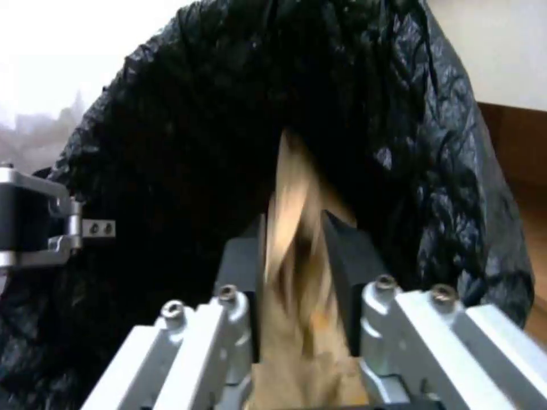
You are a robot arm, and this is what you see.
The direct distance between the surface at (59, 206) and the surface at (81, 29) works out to 29.7 cm.
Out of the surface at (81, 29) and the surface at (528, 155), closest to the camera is the surface at (81, 29).
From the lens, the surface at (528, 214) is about 57.7 cm away.
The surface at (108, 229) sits 22.7 cm from the camera.
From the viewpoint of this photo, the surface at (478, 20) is 42.3 cm away.
